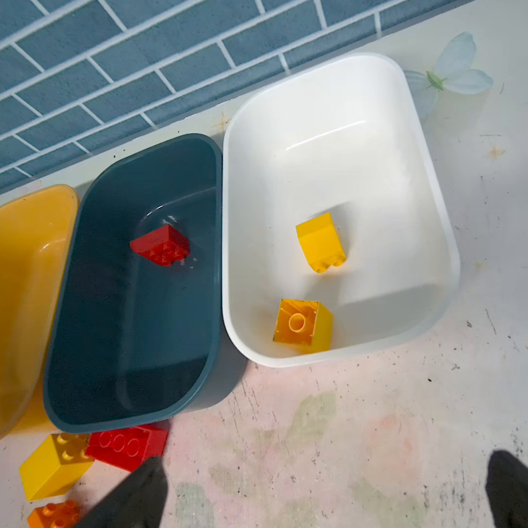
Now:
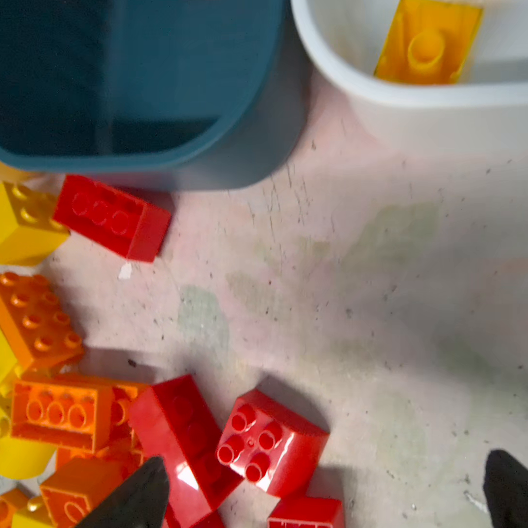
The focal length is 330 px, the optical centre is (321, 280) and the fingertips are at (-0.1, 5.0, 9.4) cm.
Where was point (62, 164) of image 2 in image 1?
[103, 425]
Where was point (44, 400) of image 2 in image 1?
out of view
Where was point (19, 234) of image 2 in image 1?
[60, 471]
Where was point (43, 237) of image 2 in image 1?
[75, 468]
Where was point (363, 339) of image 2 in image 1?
[305, 496]
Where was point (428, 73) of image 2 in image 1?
[301, 334]
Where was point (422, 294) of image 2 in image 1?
[336, 454]
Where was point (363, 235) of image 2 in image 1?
[294, 420]
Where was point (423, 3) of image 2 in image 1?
[290, 303]
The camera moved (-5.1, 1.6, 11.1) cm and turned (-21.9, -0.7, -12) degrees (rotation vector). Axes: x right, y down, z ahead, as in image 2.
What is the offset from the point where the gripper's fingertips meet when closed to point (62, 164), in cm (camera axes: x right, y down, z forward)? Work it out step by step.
Match in image 1: (103, 425)
Lens distortion: small, but non-square pixels can throw off triangulation
Depth by eye ≈ 14.0 cm
Right of the camera ≈ -11.1 cm
Down from the camera ≈ -4.7 cm
From the fingertips = (right, down, depth) - fingertips = (-11.1, -4.7, 14.0) - (-0.1, 5.0, 9.4) = (-11.0, -9.7, 4.6) cm
Between the fingers? no
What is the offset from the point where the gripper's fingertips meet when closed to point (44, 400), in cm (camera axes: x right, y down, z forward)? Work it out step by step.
Match in image 1: out of view, so can't triangulate
Depth by eye ≈ 19.6 cm
Right of the camera ≈ -16.6 cm
Down from the camera ≈ 6.7 cm
From the fingertips = (right, down, depth) - fingertips = (-16.6, 6.7, 19.6) - (-0.1, 5.0, 9.4) = (-16.5, 1.7, 10.2) cm
Between the fingers? no
